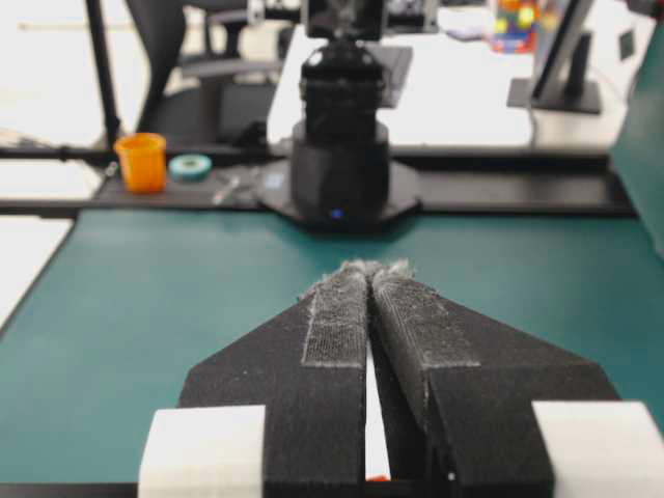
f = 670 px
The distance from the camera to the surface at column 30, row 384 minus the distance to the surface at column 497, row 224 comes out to -8.3 in.
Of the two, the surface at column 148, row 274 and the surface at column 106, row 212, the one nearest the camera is the surface at column 148, row 274.
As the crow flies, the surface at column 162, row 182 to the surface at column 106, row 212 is 2.6 in.
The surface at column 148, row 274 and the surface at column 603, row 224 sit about 17.0 in from each other.
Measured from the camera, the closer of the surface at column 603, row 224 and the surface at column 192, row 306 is the surface at column 192, row 306.
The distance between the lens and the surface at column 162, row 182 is 26.6 in.
